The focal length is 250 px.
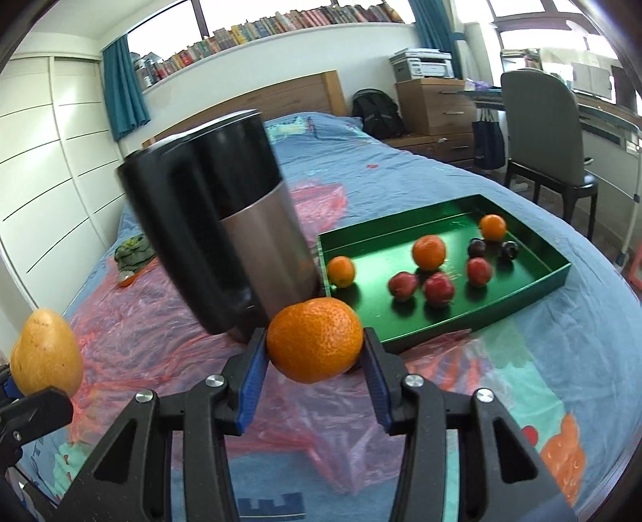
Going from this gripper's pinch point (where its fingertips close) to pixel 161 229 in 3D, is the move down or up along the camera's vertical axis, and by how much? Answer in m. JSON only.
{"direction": "up", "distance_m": 0.061}

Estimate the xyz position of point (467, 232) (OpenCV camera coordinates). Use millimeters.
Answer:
(237, -57, 326)

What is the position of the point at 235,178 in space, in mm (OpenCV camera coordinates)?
(-63, -73, 181)

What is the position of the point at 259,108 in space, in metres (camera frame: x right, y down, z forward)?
(-0.383, -1.143, 1.451)

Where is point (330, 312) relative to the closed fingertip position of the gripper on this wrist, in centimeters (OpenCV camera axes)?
(0.6, -1.8, -2.3)

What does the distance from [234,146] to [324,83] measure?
5.724ft

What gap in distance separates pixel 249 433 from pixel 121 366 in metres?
0.270

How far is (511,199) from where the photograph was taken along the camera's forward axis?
0.342m

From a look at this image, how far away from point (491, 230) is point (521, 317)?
5.42 inches

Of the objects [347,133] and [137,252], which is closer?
[137,252]

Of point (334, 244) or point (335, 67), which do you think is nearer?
point (334, 244)

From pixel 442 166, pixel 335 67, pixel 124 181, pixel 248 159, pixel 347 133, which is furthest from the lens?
pixel 335 67

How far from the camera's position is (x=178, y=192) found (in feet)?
0.482

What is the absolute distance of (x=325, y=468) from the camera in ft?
0.458

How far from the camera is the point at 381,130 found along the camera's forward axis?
146.1 cm

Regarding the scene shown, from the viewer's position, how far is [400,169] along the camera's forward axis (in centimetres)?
64.5

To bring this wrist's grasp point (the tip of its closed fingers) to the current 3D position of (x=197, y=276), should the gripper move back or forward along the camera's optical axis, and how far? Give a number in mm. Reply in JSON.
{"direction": "forward", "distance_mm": 20}

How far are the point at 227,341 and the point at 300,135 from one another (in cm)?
121.9

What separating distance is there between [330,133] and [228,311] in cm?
131.0

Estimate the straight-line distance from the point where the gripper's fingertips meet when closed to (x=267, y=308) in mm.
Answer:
128

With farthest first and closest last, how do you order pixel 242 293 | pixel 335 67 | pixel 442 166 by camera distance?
pixel 335 67, pixel 442 166, pixel 242 293

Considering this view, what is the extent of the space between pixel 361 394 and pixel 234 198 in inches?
7.37

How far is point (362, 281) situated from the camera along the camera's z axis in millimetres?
311

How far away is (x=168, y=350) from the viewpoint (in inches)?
11.41

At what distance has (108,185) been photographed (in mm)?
1275

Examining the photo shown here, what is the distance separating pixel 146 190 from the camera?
0.368ft

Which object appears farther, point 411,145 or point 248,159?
point 411,145
